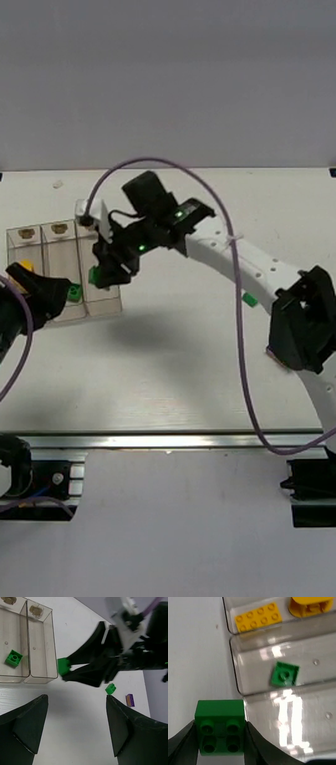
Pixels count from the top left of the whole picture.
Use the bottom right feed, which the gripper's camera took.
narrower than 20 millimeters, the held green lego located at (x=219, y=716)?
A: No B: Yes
A
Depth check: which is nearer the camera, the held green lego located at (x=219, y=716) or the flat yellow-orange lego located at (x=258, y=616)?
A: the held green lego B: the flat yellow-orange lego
A
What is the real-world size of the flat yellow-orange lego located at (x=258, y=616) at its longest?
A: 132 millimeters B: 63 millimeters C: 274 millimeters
B
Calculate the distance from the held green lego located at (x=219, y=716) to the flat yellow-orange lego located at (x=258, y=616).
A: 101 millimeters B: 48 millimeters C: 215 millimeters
C
